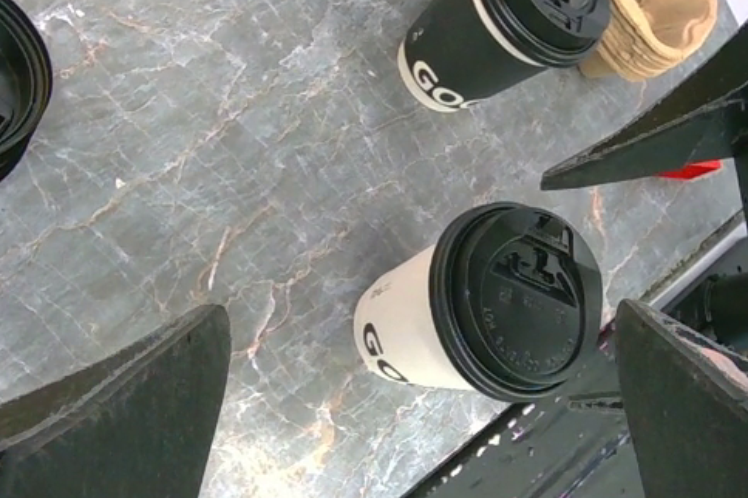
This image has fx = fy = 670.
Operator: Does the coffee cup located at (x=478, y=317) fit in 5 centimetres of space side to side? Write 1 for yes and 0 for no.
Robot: 0
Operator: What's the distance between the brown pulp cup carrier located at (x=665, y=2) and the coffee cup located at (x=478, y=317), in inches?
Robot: around 14.4 inches
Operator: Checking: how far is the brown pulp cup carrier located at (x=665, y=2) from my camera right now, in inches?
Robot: around 20.5 inches
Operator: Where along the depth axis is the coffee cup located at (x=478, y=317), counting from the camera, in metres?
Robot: around 0.276 metres
